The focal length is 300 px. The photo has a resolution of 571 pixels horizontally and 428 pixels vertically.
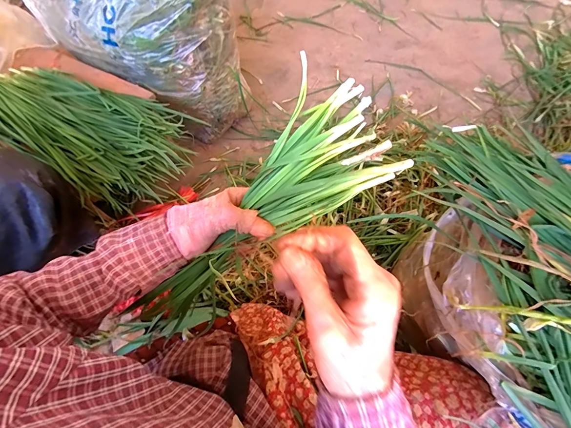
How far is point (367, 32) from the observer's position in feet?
4.24

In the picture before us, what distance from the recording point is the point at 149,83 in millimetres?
820

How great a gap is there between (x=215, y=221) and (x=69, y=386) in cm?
18.4

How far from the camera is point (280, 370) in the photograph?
1.336 ft

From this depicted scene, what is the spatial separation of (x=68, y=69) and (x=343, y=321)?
1.01 metres

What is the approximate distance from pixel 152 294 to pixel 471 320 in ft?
1.34

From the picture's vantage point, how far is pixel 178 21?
69.2cm

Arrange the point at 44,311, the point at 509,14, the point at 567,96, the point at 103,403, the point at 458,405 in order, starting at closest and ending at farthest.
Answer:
1. the point at 103,403
2. the point at 44,311
3. the point at 458,405
4. the point at 567,96
5. the point at 509,14

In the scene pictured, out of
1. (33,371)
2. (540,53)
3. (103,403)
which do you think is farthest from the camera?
(540,53)

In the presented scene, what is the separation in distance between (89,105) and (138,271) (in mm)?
553

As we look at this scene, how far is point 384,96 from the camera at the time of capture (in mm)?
1083

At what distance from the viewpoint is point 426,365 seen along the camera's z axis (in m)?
0.43

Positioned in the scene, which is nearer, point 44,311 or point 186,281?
point 44,311

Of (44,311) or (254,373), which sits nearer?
(44,311)

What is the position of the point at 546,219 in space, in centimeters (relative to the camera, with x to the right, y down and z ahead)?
(31.6, 0.7, 36.1)

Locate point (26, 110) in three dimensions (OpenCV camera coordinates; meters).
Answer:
(-0.576, -0.230, 0.663)

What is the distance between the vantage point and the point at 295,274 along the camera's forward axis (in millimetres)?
190

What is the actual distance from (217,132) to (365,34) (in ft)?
2.70

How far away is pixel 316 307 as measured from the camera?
18.5 cm

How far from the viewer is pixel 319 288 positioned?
186 mm

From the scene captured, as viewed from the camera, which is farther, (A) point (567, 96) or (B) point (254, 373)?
(A) point (567, 96)

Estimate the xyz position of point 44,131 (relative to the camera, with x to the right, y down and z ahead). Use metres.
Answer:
(-0.517, -0.177, 0.640)

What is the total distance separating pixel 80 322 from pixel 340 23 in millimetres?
1466
